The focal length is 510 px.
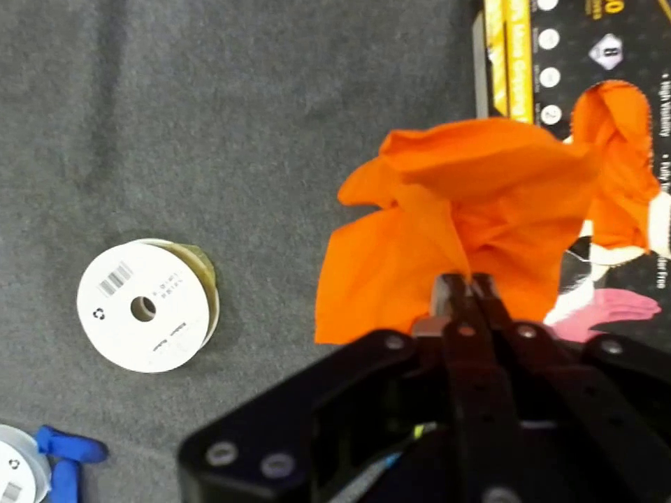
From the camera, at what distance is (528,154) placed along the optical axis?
0.523ft

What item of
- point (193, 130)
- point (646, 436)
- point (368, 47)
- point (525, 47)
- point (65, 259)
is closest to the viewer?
point (646, 436)

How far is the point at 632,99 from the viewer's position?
11.26 inches

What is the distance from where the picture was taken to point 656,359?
0.110 m

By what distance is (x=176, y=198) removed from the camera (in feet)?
1.311

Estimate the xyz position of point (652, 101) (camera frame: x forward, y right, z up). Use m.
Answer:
(0.286, 0.185, 0.088)

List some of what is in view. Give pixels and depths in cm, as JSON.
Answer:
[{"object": "orange gloves", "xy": [442, 231], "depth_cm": 16.6}]

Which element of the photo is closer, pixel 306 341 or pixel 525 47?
pixel 525 47

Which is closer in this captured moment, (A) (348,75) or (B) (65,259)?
(A) (348,75)

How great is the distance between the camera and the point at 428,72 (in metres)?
0.358

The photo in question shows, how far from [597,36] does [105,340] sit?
398 millimetres

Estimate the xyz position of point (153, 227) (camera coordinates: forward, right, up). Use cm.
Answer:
(40.6, -13.9, 1.8)

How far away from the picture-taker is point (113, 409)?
442 millimetres

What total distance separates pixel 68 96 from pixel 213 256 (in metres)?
0.156

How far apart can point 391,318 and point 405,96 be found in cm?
22.8

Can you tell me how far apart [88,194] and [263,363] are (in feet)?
0.613

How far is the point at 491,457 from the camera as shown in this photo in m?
0.075

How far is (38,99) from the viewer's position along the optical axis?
0.400m
